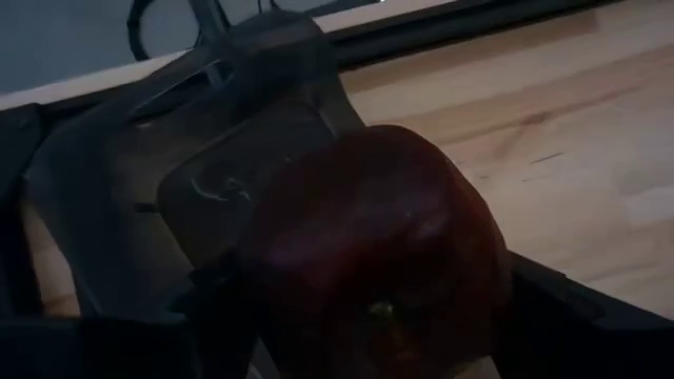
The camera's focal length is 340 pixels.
### How far from the camera would you say the dark maroon pepper near [379, 247] is in meters?
0.068

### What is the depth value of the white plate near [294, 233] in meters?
No white plate in view

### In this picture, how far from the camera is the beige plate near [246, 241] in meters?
Not in view

### How far is the spot at [608, 81] away from the spot at [461, 54] in meters?
0.104

